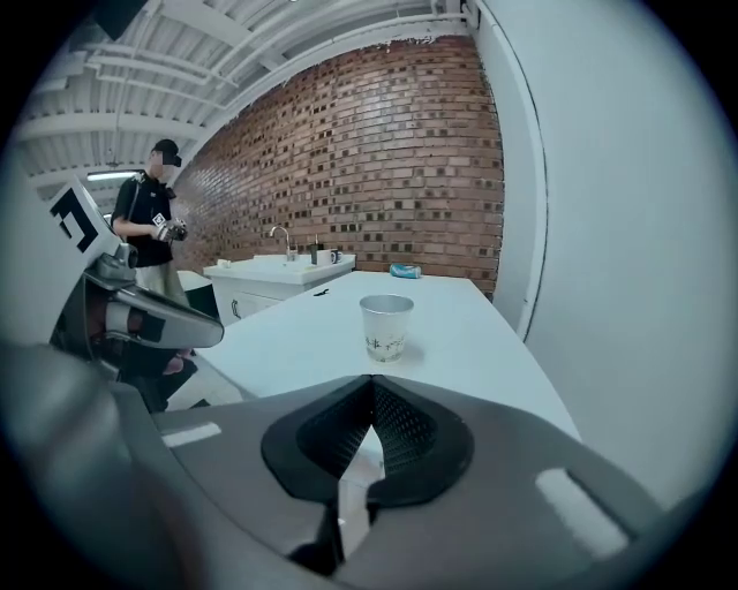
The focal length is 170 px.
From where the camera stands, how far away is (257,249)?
1404mm

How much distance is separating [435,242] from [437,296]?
0.494m

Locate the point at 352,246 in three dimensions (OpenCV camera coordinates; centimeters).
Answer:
(-11.1, -29.2, 107.6)

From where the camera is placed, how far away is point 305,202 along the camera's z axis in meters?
1.105

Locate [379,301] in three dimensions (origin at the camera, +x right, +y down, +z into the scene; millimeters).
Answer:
(15, 14, 260)

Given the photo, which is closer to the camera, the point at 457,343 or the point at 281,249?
the point at 457,343

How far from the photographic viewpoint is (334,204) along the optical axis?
103.6cm

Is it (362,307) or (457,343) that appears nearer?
(362,307)

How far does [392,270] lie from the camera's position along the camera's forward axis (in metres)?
0.799

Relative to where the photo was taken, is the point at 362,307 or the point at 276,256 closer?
the point at 362,307

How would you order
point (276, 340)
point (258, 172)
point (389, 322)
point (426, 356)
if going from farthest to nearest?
point (258, 172) → point (276, 340) → point (426, 356) → point (389, 322)

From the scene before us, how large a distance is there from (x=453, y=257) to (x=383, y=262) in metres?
0.403

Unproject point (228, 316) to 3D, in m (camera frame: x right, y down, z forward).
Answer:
(-1.036, 0.178, 1.071)

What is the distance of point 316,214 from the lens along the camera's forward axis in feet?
3.615

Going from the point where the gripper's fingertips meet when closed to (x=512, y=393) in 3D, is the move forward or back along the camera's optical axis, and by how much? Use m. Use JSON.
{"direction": "forward", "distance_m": 0.055}

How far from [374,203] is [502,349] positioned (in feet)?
3.137

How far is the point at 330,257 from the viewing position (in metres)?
0.961

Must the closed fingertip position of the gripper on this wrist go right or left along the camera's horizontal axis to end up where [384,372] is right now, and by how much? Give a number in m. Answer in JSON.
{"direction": "right", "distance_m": 0.026}

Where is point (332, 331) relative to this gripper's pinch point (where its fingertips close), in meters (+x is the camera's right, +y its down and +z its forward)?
(-0.064, 0.022, 0.218)

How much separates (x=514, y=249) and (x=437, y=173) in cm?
54.7

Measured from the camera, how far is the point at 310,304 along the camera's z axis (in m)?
0.461

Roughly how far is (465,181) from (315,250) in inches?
37.06

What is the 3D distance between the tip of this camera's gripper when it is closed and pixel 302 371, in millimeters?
150

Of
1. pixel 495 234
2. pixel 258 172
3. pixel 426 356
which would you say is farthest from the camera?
pixel 258 172

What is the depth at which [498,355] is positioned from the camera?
23.5cm

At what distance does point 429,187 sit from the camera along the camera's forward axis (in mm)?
823

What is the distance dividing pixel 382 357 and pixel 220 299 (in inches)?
54.80
